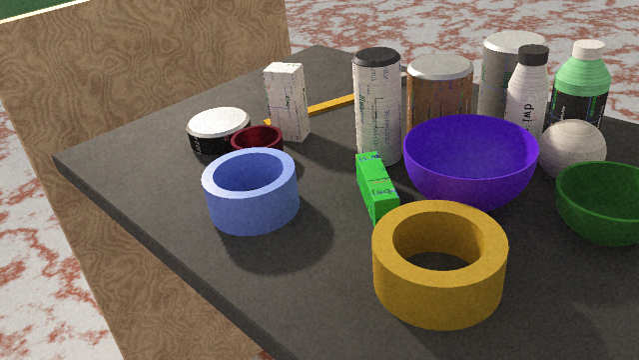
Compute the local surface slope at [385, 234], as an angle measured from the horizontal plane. ~0 deg
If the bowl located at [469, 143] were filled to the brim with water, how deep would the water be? ~2.4 inches
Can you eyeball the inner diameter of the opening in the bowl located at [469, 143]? ~5.0 inches
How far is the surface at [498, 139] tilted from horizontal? ~76 deg
